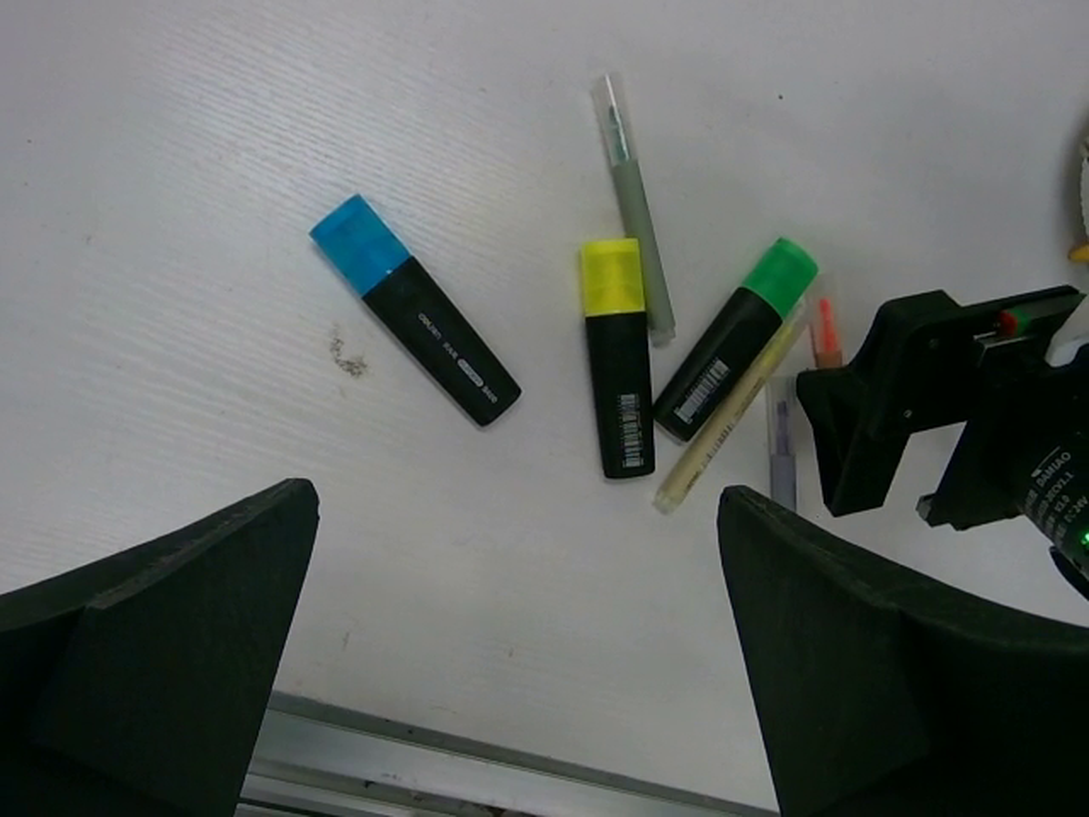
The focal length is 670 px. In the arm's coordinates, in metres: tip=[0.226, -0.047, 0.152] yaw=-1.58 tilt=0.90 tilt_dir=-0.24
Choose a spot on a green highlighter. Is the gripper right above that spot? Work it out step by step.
Green highlighter: pixel (735, 337)
Spot straight below the gripper: (433, 453)
Offset right in the image ≈ 0.135 m
Offset up in the image ≈ 0.052 m
Image right, in the arm's axes = (cos(yaw), sin(yaw)) = (cos(-1.58), sin(-1.58)) = (-0.009, -1.000)
Image up, in the arm's axes = (-sin(yaw), cos(yaw)) = (1.000, -0.009)
Move = offset right × image right + offset up × image up = 0.135 × (-0.009, -1.000) + 0.052 × (1.000, -0.009) = (0.051, -0.135) m
New position = tip + move = (0.226, -0.047) + (0.051, -0.135) = (0.277, -0.182) m
Length of the move = √(0.051² + (-0.135)²) = 0.144 m
Lined up (within 0.02 m)? 0.144 ≥ 0.02, so no
